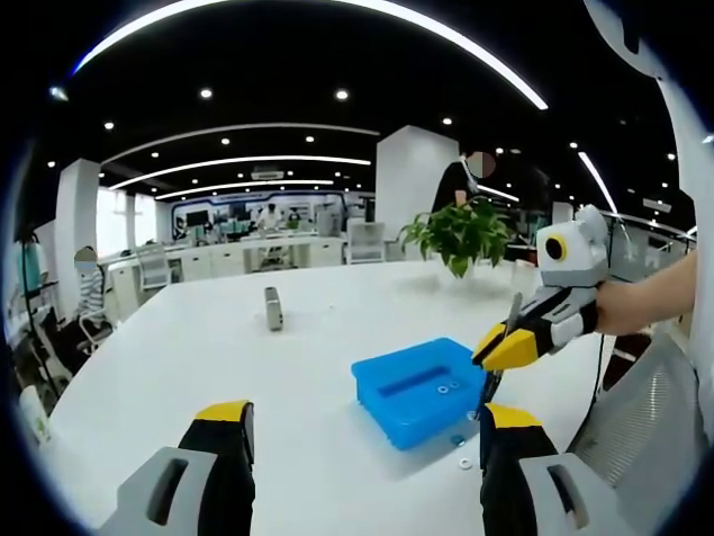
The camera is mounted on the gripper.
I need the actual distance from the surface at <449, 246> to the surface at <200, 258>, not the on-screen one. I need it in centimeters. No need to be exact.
254 centimeters
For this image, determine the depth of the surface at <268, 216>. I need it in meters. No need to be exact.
5.00 meters
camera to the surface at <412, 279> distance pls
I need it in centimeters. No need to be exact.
92 centimeters
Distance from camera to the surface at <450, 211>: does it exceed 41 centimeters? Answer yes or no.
yes
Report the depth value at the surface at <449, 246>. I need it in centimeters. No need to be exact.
71 centimeters
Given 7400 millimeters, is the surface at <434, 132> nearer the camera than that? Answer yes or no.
yes
